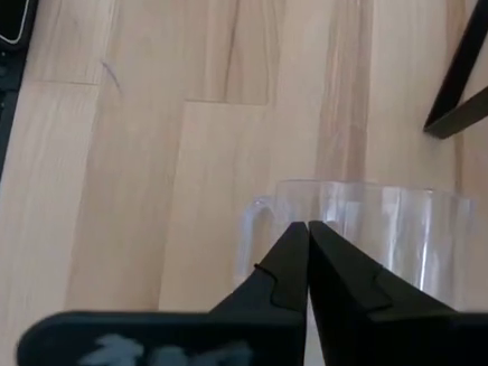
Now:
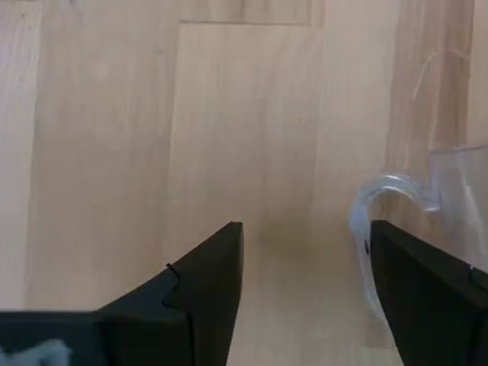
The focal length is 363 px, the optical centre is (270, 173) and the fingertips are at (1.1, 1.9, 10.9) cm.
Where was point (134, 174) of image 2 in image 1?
[149, 196]
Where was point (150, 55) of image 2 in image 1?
[165, 120]
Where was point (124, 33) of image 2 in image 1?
[150, 106]
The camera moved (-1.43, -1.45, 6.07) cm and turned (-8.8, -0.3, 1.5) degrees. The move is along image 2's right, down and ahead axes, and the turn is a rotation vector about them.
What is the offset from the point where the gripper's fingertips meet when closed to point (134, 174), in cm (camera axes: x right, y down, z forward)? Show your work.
Match in image 1: (149, 196)
Lens distortion: small
With the camera's turn undone = (149, 196) rotated by (8.8, 0.3, -1.5) degrees = (151, 143)
Disparity in y = 143 - 174 = -31 px
Pixels from centre = 143 - 173 = -30 px
Depth = (focal length × move down - pixels from centre × move ahead) / disparity = (363 × (-1.45) - (-30) × 6.07) / (-31) = (-526.35 - (-182.1)) / (-31) = -344.25 / (-31) = 11.1 cm
Right of the camera = (x - centre x) × depth / focal length = (134 - 270) × 11.1 / 363 = -4.2 cm
Down from the camera = (y - centre y) × depth / focal length = (174 - 173) × 11.1 / 363 = 0.0 cm
Offset = (right, down, depth) - fingertips = (-4.2, 0.0, 11.1) - (1.1, 1.9, 10.9) = (-5.3, -1.9, 0.2) cm
Would closing now pinch that exact spot? no
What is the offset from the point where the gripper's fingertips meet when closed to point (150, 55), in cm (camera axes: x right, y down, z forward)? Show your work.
Match in image 1: (165, 120)
Lens distortion: small, but the shift is too small to rely on once the turn is undone
Estimated depth ≈ 11.6 cm
Right of the camera = (x - centre x) × depth / focal length = (150 - 270) × 11.6 / 363 = -3.8 cm
Down from the camera = (y - centre y) × depth / focal length = (55 - 173) × 11.6 / 363 = -3.8 cm
Offset = (right, down, depth) - fingertips = (-3.8, -3.8, 11.6) - (1.1, 1.9, 10.9) = (-4.9, -5.7, 0.7) cm
Would closing now pinch that exact spot? no
